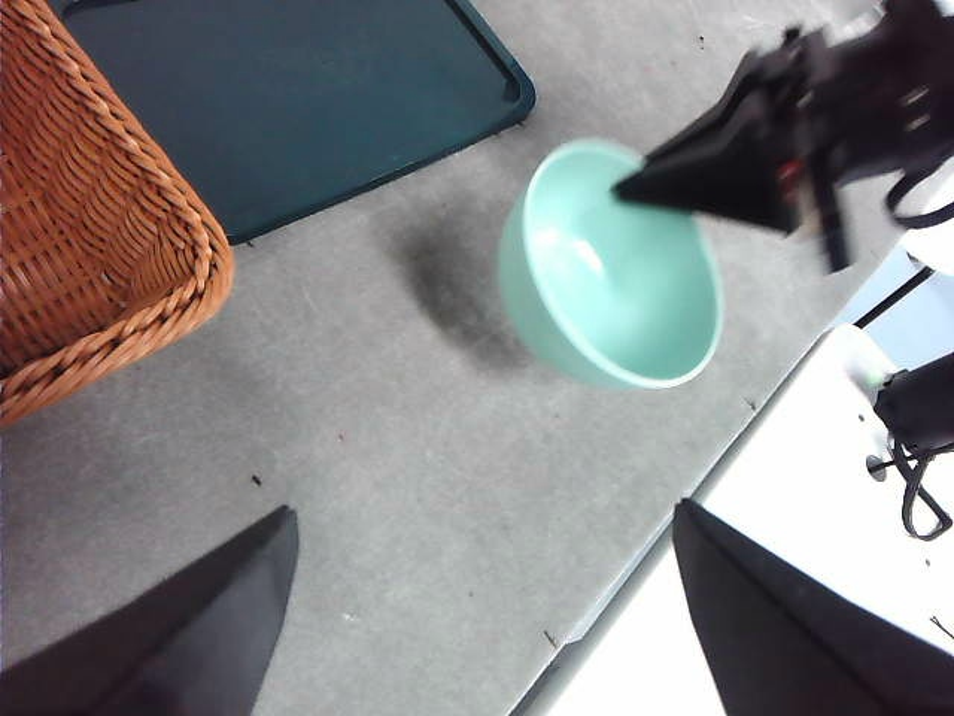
1. what move, relative to the hand itself, reaches the brown wicker basket located at 117,260
left by 0.162 meters, up by 0.008 meters and forward by 0.187 meters
